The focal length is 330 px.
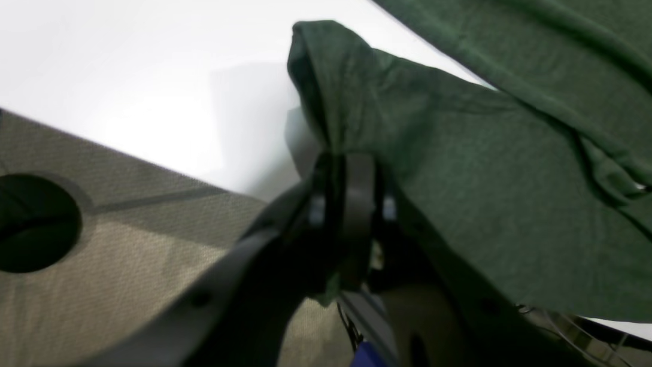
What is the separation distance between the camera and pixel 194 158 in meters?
0.149

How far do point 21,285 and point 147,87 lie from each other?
0.860 m

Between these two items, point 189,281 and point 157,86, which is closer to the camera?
point 157,86

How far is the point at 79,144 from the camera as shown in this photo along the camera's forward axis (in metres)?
0.718

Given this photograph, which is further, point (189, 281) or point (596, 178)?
point (189, 281)

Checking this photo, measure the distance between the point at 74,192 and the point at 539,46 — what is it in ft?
2.815

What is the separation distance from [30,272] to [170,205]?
29.4cm

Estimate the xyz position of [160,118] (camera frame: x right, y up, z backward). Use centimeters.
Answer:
(-6.9, 2.7, -14.3)

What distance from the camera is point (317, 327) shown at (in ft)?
3.185

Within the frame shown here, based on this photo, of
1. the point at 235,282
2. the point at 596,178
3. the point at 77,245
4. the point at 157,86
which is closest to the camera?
the point at 235,282

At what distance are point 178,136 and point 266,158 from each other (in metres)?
0.038

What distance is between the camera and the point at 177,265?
80.7 centimetres

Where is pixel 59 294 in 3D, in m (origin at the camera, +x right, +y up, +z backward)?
(-0.586, -0.247, -0.749)

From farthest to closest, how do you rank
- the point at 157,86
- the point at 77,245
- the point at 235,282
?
1. the point at 77,245
2. the point at 157,86
3. the point at 235,282

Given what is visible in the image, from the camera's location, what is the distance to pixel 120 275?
2.547 feet

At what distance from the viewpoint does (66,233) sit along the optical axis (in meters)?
0.716

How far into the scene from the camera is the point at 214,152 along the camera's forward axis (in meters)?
0.152

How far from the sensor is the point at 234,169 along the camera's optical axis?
0.508 ft

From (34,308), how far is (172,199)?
1.204 ft

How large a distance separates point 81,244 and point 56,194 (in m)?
0.119

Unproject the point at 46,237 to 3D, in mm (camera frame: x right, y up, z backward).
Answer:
(-572, -113, -705)

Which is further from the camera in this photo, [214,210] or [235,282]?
[214,210]

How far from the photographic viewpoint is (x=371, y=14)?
172 millimetres
